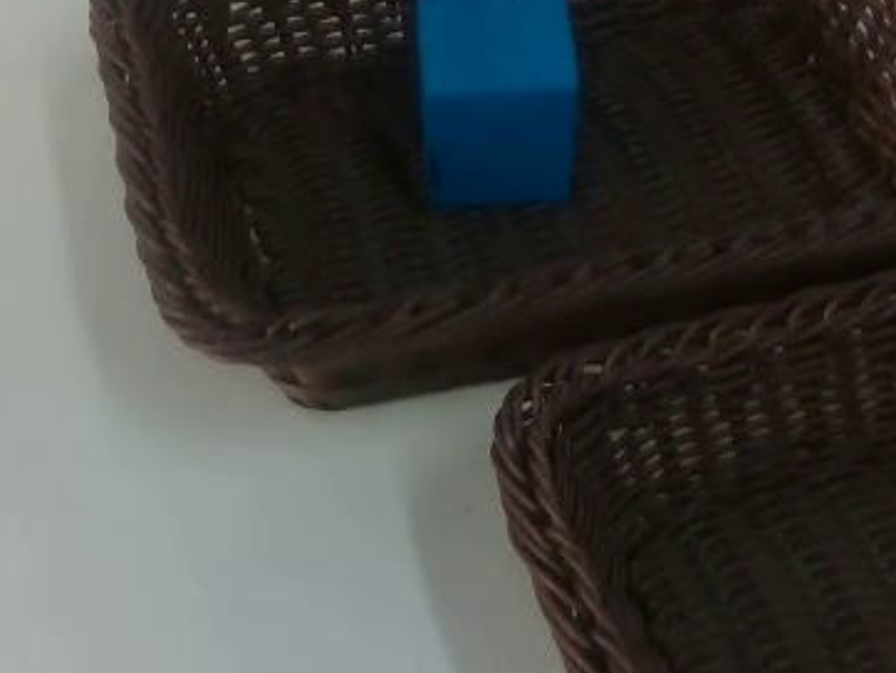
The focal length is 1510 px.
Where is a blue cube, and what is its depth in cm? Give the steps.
Position in the image: (496, 92)
Opposite edges: (422, 98), (577, 91)
Apparent span = √((577 - 422)² + (98 - 91)²) = 155 px
Physical span ≈ 4.9 cm
Distance from the camera = focal length × physical span / apparent span = 1510 × 4.9 / 155 = 47.7 cm
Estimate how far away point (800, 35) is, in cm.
56.6
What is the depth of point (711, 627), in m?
0.441
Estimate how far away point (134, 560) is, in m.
0.468
